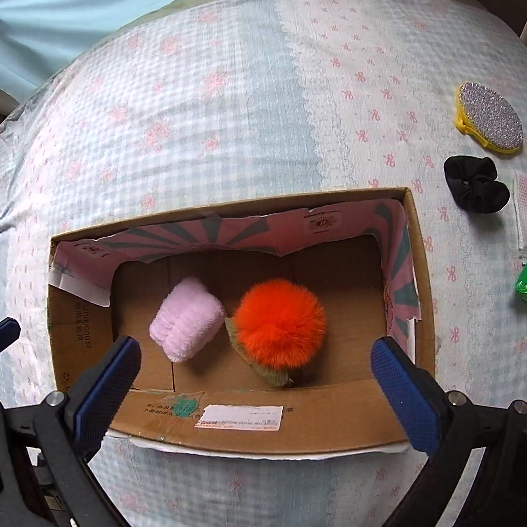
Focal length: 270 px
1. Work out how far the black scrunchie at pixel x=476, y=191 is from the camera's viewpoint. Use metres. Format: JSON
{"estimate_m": 0.188}
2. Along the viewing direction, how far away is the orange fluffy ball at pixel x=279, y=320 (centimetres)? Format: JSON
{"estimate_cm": 19.7}
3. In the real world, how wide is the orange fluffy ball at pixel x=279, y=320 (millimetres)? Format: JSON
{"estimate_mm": 70}
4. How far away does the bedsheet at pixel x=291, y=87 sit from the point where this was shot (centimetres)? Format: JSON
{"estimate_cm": 28.5}
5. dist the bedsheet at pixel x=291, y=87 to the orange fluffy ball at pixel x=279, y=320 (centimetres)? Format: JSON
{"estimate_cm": 27.4}
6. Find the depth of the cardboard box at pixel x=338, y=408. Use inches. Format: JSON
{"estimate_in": 7.2}
